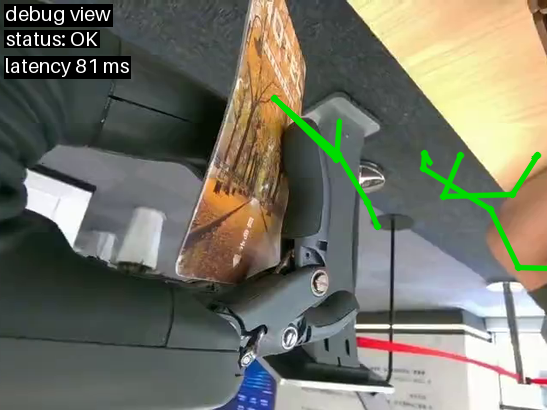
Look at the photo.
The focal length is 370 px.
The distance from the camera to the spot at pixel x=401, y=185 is two hundred centimetres.
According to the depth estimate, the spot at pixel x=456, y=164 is one hundred seventy-five centimetres from the camera.
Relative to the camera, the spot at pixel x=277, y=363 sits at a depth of one hundred eight centimetres.
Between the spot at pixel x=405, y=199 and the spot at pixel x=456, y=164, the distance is forty-four centimetres.
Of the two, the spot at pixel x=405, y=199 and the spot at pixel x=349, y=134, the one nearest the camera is the spot at pixel x=349, y=134.
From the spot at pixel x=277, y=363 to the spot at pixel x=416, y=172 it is one hundred twenty-three centimetres.
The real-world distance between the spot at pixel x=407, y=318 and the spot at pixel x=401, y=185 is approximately three hundred fifty-seven centimetres.
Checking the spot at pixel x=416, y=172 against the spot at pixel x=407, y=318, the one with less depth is the spot at pixel x=416, y=172.
